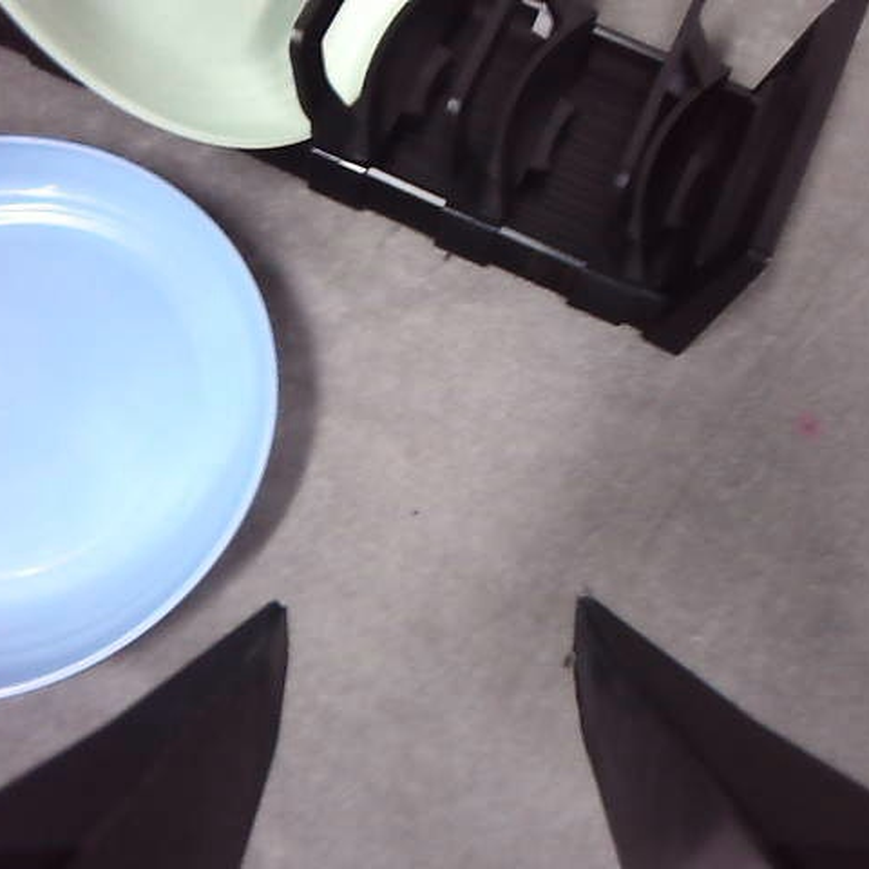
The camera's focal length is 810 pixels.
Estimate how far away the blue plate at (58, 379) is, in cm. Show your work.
Actual size ≈ 18.9 cm
Edges: (56, 142), (56, 679)
Apparent size = 679 - 142 = 537 px
Distance from the camera = focal length · actual size / apparent size = 810 · 18.9 / 537 = 28.5 cm
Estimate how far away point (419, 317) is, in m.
0.325
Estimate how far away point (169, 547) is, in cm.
28.2
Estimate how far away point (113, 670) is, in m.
0.283
